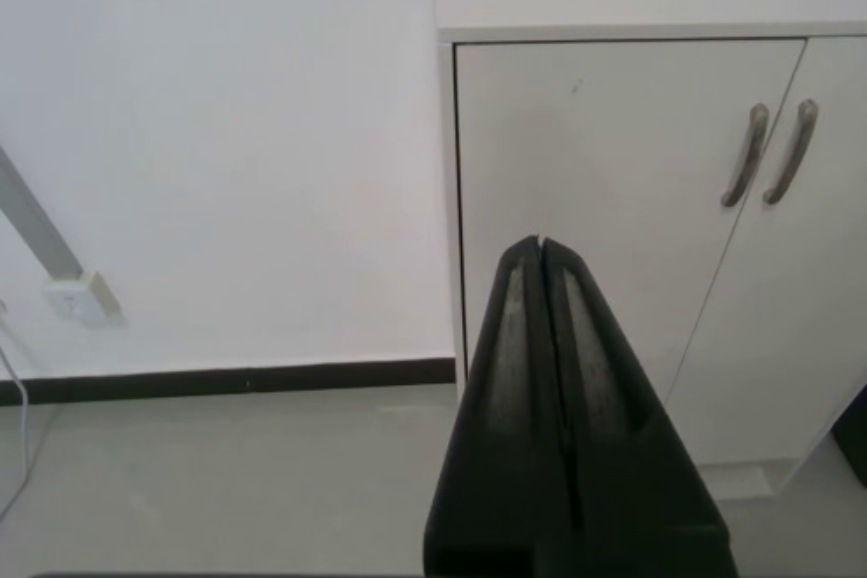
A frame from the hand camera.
Looking at this photo, which side of the handle seen at (x=808, y=109) holds the wall outlet seen at (x=81, y=298), right or left? -> left
Suppose the wrist-camera picture is spun 180 degrees. Of the handle seen at (x=808, y=109) or the wall outlet seen at (x=81, y=298), which ends up closer to the image's top? -> the wall outlet
If a grasp were aimed at the exact centre of this view, on which side of the handle seen at (x=808, y=109) would the gripper close, left or right? -> left
